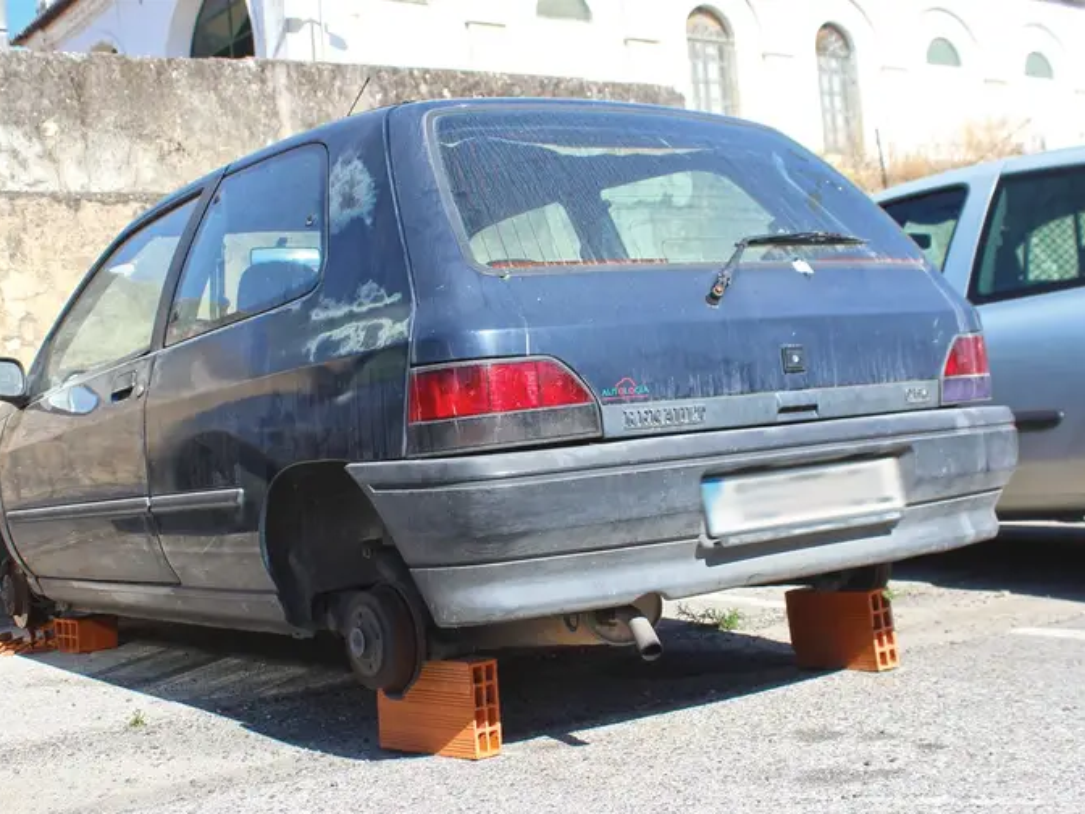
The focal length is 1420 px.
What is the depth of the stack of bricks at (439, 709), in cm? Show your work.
Opposite edges: (376, 707), (501, 707)
Actual size ≈ 31.9 cm
Apparent size = 501 - 376 = 125 px
Distance = focal length × actual size / apparent size = 1420 × 31.9 / 125 = 362.4 cm
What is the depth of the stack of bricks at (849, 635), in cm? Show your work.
Opposite edges: (788, 630), (895, 630)
Actual size ≈ 33.3 cm
Apparent size = 895 - 788 = 107 px
Distance = focal length × actual size / apparent size = 1420 × 33.3 / 107 = 441.9 cm
